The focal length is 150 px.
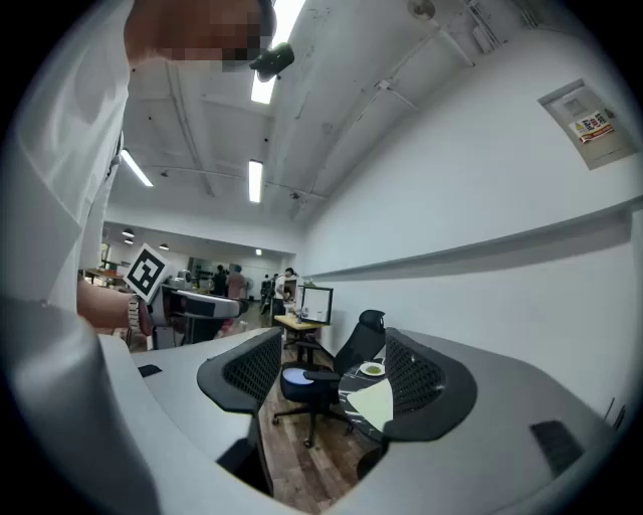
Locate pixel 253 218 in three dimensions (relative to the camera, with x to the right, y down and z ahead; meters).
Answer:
(-2.077, -1.044, 3.928)

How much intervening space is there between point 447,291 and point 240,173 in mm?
4002

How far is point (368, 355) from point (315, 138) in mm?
2745

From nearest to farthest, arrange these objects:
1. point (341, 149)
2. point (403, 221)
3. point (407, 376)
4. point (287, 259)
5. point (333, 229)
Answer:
point (407, 376)
point (403, 221)
point (341, 149)
point (333, 229)
point (287, 259)

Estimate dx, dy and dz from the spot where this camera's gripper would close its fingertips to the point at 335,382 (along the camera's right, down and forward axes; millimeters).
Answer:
(53, 793, 738)

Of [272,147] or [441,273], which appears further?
[272,147]

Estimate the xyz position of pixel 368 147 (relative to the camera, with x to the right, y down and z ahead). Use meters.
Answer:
(0.557, -1.516, 1.820)

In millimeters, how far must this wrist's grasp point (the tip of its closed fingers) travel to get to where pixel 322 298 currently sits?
1834

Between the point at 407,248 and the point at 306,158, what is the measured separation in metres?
2.260

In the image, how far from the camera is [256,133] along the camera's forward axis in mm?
1952

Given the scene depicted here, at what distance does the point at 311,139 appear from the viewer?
1.974 metres

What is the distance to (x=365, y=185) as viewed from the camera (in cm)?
188.6

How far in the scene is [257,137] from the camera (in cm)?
203.5

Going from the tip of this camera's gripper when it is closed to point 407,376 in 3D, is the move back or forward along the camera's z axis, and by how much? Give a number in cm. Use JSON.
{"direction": "back", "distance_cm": 4.5}

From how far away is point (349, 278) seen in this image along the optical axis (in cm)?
222.1

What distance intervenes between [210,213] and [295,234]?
2.486 metres

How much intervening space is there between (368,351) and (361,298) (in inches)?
33.65

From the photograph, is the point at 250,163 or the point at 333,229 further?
the point at 333,229

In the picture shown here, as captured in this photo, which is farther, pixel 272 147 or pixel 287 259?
pixel 287 259

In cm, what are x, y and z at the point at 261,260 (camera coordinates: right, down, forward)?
(-227.8, 13.1, 496.2)

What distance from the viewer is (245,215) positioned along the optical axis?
3.849 m

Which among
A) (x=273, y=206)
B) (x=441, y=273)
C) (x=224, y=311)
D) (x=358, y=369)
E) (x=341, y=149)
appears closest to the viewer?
(x=224, y=311)

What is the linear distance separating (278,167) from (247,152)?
2.236 ft

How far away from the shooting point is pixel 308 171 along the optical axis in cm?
265.2

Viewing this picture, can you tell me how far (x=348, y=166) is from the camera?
7.260ft

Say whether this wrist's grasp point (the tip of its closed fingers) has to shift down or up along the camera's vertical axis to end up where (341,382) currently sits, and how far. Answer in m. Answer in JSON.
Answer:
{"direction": "down", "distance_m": 0.577}

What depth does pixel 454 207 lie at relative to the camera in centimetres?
80.5
